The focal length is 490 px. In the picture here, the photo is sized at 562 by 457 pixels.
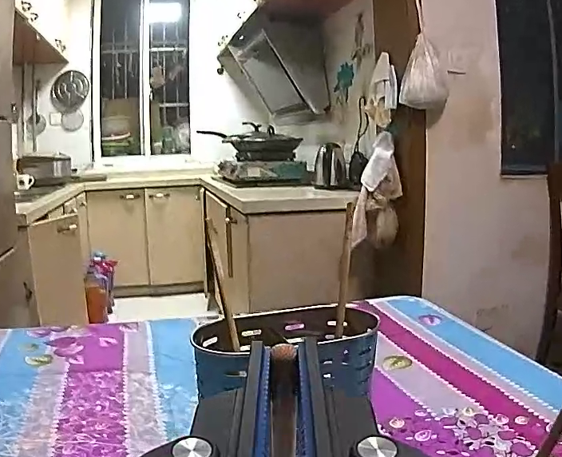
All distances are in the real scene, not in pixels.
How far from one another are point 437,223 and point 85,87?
8.891ft

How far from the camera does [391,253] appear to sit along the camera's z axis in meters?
1.823

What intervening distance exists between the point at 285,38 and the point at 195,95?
1452mm

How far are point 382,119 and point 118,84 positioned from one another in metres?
2.465

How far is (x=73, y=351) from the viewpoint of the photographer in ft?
2.072

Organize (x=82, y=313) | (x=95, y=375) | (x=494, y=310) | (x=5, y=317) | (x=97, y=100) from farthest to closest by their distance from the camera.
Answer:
(x=97, y=100) → (x=82, y=313) → (x=494, y=310) → (x=5, y=317) → (x=95, y=375)

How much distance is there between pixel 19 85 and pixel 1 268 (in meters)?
2.467

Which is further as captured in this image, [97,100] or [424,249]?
[97,100]

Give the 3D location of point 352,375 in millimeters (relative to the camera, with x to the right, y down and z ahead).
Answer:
(55, 113, 367)

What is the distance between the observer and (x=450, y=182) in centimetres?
167.9

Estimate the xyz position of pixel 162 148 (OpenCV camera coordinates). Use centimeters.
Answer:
(-90.2, -60.9, 364.2)

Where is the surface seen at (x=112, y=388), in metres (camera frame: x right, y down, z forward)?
(-0.200, 0.191, 0.541)

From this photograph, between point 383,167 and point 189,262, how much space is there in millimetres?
1887

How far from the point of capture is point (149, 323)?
753 mm

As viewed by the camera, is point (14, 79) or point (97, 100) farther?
point (97, 100)

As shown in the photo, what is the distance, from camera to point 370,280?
1972 millimetres

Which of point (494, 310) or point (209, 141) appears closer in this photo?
point (494, 310)

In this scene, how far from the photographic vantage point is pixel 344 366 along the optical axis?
14.24 inches

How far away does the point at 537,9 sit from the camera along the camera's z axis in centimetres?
178.8

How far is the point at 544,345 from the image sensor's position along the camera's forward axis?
1.890m

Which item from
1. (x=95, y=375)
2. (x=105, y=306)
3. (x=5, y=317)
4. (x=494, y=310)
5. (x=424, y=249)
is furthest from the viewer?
(x=105, y=306)

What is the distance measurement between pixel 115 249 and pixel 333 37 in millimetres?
1906

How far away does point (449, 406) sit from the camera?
49.5 cm
